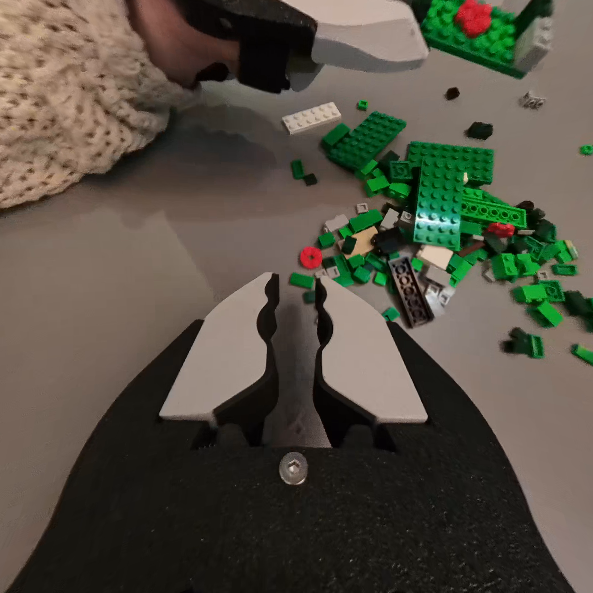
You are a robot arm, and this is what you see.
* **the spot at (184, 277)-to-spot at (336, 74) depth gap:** 2 inches
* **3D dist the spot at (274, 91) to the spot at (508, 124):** 9 inches
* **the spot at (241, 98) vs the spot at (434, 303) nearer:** the spot at (434, 303)
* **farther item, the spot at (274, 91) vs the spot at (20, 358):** the spot at (20, 358)
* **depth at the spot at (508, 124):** 9 inches
